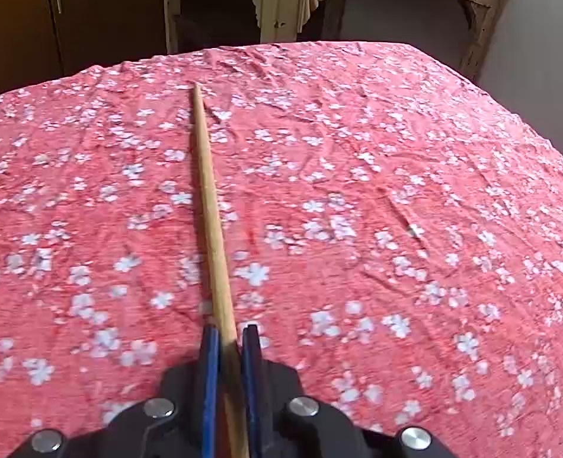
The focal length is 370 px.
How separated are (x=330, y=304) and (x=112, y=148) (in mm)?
152

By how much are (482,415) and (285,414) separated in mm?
97

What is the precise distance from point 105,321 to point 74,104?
18.8 centimetres

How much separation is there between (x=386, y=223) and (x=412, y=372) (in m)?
0.079

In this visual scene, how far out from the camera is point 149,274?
140 mm

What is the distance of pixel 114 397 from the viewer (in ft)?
0.341

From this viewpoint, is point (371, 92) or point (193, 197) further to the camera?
point (371, 92)

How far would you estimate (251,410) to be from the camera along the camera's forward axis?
0.079 meters

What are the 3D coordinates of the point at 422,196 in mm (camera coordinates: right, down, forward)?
(83, -19, 204)

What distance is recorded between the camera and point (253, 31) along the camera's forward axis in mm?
901

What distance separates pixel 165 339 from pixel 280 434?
6.6 centimetres

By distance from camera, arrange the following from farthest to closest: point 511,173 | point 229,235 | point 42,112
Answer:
1. point 511,173
2. point 42,112
3. point 229,235

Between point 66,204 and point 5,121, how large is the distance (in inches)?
5.10

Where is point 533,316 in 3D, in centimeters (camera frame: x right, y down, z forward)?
(13.5, 4.3, 15.5)

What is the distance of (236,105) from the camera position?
245mm

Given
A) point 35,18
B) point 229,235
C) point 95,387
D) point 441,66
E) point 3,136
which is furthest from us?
point 35,18

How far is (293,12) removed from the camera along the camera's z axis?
0.567 m

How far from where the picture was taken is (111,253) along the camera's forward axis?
0.145 metres

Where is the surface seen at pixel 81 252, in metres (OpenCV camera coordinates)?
(-0.087, 0.010, 0.143)

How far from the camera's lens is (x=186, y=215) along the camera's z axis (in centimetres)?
16.6

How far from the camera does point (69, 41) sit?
98.6cm

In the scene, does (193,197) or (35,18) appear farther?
(35,18)

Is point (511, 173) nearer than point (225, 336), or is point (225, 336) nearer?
point (225, 336)
